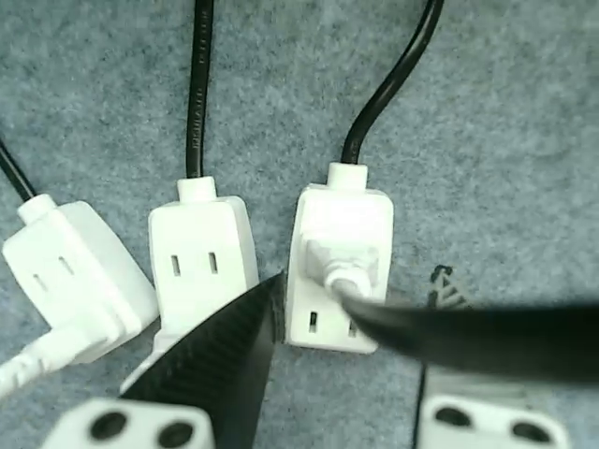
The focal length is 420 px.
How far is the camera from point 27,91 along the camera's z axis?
0.460 feet

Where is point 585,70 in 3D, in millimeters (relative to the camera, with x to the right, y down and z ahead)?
(82, -44, 120)

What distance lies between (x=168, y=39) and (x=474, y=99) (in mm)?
95

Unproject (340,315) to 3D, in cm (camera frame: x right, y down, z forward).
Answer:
(1.2, 2.7, 12.4)

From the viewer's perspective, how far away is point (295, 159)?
0.446 feet

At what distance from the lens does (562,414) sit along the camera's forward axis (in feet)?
0.480

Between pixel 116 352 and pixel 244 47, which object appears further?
pixel 116 352

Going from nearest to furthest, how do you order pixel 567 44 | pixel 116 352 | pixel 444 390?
1. pixel 444 390
2. pixel 567 44
3. pixel 116 352

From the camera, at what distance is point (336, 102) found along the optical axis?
0.130 m

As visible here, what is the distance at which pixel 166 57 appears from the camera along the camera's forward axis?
0.133m

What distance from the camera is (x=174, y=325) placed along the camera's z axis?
0.129 m

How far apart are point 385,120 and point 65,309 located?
0.112 m

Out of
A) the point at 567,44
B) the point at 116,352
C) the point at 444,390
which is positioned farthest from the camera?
the point at 116,352

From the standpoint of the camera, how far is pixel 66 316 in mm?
127

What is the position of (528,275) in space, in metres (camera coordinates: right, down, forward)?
(0.074, 0.016, 0.136)

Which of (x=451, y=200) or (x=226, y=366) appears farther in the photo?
(x=451, y=200)

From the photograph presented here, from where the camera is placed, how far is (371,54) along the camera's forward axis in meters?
0.126

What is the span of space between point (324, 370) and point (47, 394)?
0.113m

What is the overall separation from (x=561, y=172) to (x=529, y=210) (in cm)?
1.4

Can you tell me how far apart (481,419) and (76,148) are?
0.460 ft

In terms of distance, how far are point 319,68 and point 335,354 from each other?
9.7 cm

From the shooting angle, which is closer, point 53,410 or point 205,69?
point 205,69

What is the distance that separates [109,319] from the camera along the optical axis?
0.130m
